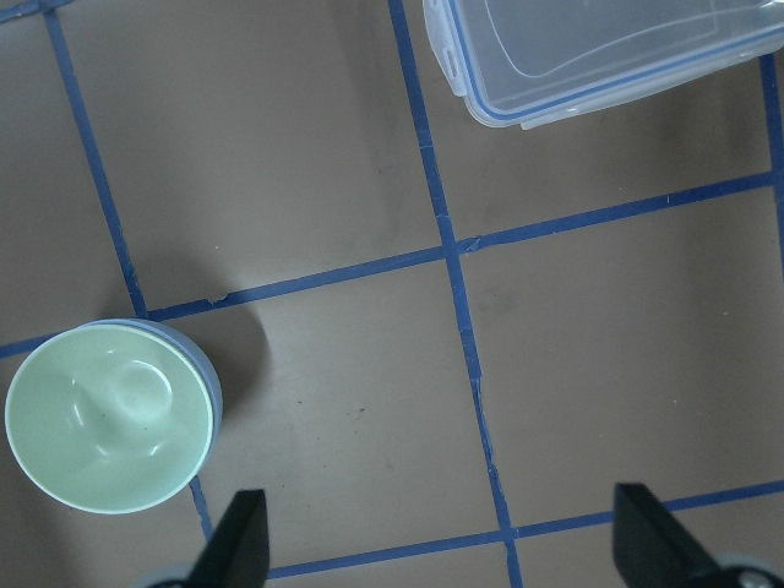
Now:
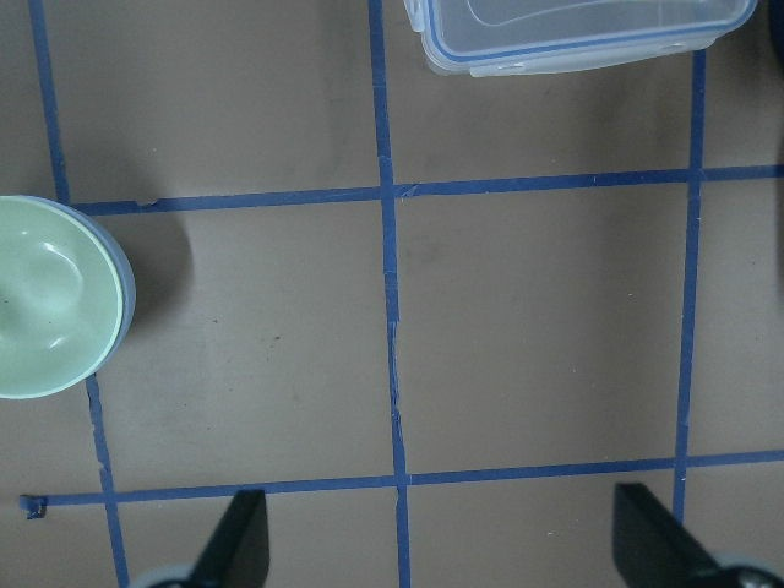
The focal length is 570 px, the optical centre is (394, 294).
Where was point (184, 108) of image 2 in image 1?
[238, 203]
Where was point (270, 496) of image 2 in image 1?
[378, 564]
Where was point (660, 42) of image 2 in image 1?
[724, 57]
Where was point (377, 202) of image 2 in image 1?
[442, 262]
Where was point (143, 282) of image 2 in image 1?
[226, 374]
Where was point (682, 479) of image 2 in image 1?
out of view
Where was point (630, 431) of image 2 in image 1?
[747, 456]
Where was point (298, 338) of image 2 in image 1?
[383, 408]
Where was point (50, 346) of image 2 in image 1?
[151, 452]
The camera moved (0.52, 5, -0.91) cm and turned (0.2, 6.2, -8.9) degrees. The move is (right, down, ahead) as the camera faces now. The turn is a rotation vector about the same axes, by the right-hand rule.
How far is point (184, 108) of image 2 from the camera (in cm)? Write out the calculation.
Same point in image 1: (238, 203)
Lens distortion: small
With the camera's turn undone = (238, 203) rotated by (-0.2, -6.2, 8.9) degrees = (186, 173)
Parallax in y = 173 - 108 = 65 px
Pixels from centre = 173 - 294 = -121 px
Depth = (focal length × move down - pixels from centre × move ahead) / parallax = (570 × 5 - (-121) × (-0.91)) / 65 = (2850 - 110.11) / 65 = 2739.89 / 65 = 42.2 cm
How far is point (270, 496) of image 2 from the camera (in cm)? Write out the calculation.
Same point in image 1: (378, 564)
Lens distortion: small
With the camera's turn undone = (378, 564) rotated by (-0.2, -6.2, 8.9) degrees = (273, 559)
Parallax in y = 559 - 496 = 63 px
Pixels from centre = 559 - 294 = 265 px
Depth = (focal length × move down - pixels from centre × move ahead) / parallax = (570 × 5 - 265 × (-0.91)) / 63 = (2850 - (-241.15)) / 63 = 3091.15 / 63 = 49.1 cm
